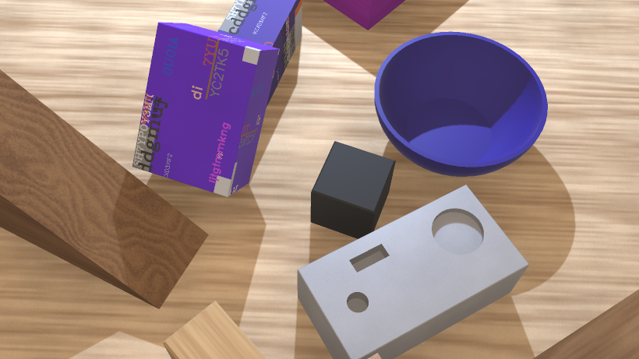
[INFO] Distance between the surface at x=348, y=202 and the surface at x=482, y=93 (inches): 6.0
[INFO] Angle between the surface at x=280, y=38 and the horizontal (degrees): 89
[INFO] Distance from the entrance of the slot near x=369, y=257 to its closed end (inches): 0.4
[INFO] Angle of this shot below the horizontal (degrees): 58
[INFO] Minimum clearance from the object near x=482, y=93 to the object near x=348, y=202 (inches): 0.4
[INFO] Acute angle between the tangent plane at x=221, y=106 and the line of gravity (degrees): 44
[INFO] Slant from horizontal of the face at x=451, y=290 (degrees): 0
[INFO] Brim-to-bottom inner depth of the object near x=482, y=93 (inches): 1.6
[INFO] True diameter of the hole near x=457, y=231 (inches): 1.2
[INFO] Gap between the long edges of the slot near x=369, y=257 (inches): 0.3
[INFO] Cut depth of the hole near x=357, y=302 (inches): 0.4
